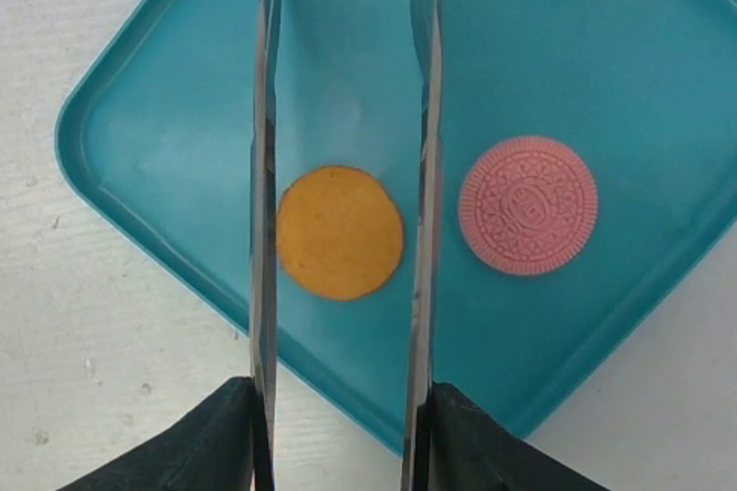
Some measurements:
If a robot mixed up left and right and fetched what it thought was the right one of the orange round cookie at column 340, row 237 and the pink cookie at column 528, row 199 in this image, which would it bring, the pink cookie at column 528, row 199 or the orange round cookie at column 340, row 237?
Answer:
The orange round cookie
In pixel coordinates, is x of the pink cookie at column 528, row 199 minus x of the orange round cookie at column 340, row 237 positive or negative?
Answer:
Positive
